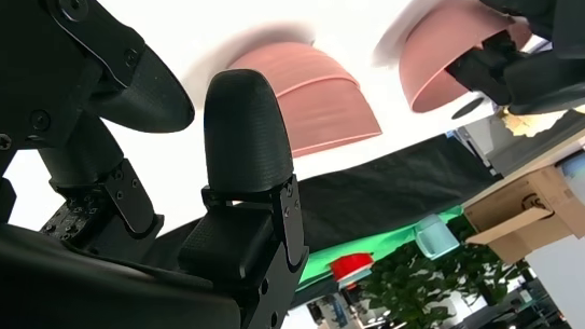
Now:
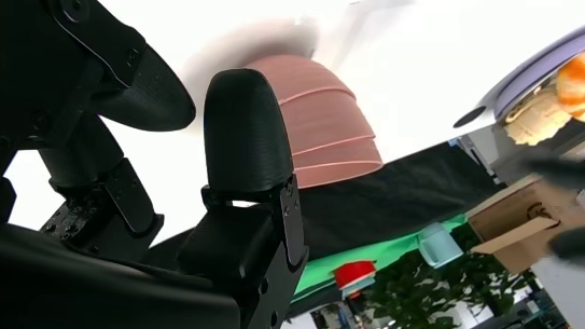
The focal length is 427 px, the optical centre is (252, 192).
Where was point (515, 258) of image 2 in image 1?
[509, 248]
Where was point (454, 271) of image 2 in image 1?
[448, 261]
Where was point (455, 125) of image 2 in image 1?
[453, 117]
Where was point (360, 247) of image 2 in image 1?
[357, 240]
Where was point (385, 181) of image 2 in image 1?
[382, 173]
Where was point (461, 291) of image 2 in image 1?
[456, 281]
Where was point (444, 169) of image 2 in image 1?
[441, 161]
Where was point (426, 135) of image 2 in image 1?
[423, 127]
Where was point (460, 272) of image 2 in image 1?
[455, 262]
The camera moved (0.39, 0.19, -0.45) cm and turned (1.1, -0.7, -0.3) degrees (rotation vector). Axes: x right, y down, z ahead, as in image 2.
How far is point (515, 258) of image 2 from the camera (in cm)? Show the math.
Same point in image 1: (509, 248)
Lens distortion: small
Corrected for the turn = (509, 248) rotated by (-1.1, 0.7, 0.3) degrees = (517, 258)
Disparity in x = 517 - 515 = 2 px, too small to triangulate
Depth by eye ~ 197.1 cm
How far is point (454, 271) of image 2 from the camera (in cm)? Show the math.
Same point in image 1: (448, 261)
Lens distortion: small
Corrected for the turn = (448, 261) rotated by (-1.1, 0.7, 0.3) degrees = (455, 271)
Disparity in x = 455 - 454 = 1 px, too small to triangulate
Depth by eye ~ 372.7 cm
